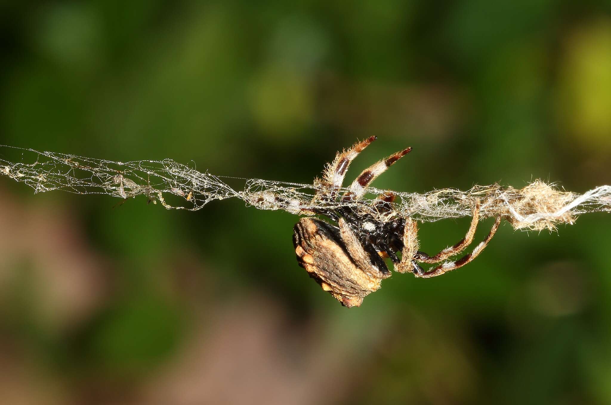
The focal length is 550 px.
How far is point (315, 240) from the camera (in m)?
0.05
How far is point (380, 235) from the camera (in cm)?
5.2
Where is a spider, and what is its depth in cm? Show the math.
Pixel: (366, 235)
Endpoints: (299, 222), (478, 253)
Size in the image = √((478 - 299)² + (253 - 222)²) = 182 px
Actual size ≈ 1.6 cm
Distance = focal length · actual size / size in the image = 550 · 1.6 / 182 = 4.8 cm
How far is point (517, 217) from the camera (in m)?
0.05
